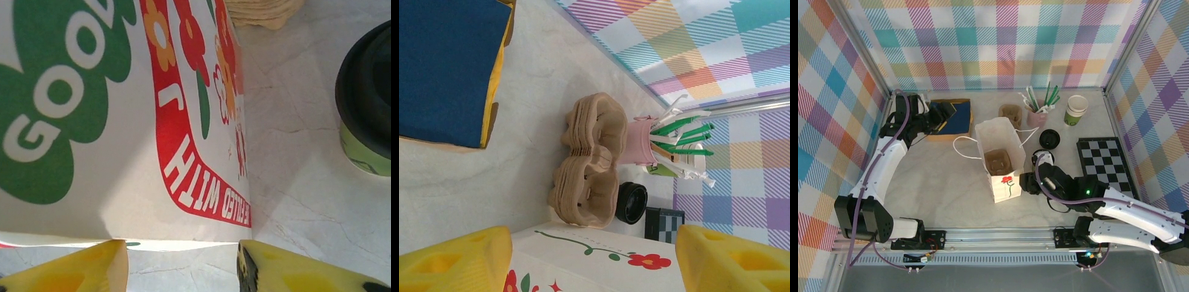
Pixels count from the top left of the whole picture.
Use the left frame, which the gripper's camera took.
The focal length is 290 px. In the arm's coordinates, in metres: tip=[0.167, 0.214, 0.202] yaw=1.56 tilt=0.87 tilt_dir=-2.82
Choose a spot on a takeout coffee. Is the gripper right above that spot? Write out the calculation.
Takeout coffee: pixel (381, 99)
Spot straight below the gripper: (258, 251)
Gap right in the picture ≈ 0.084 m
Gap up in the picture ≈ 0.073 m
Picture right, in the arm's axes = (cos(yaw), sin(yaw)) = (cos(1.56), sin(1.56)) = (0.011, 1.000)
Picture up, in the arm's axes = (-sin(yaw), cos(yaw)) = (-1.000, 0.011)
Move = gap right * picture right + gap up * picture up = 0.084 * (0.011, 1.000) + 0.073 * (-1.000, 0.011) = (-0.072, 0.085) m
Target = tip + move = (0.167, 0.214) + (-0.072, 0.085) = (0.095, 0.299) m
Distance to move = sqrt((-0.072)^2 + 0.085^2) = 0.111 m
Lined up (within 0.02 m)? 0.111 >= 0.02, so no
